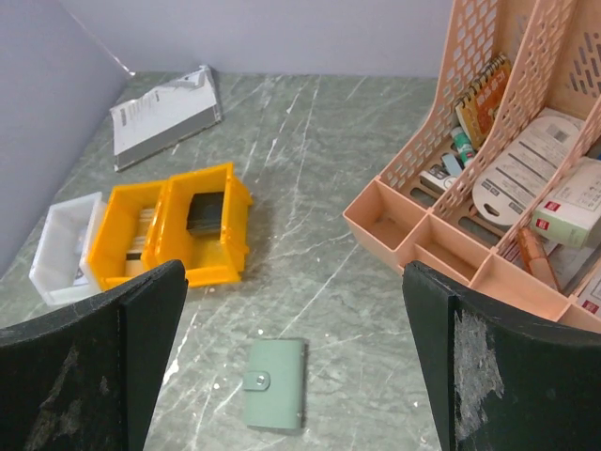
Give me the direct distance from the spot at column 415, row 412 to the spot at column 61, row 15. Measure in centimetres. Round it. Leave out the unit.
103
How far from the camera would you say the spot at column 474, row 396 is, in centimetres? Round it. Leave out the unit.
9
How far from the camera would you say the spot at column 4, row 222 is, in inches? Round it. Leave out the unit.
31
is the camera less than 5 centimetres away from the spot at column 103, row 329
no
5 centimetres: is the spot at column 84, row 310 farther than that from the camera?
yes
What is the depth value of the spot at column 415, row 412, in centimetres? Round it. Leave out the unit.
42
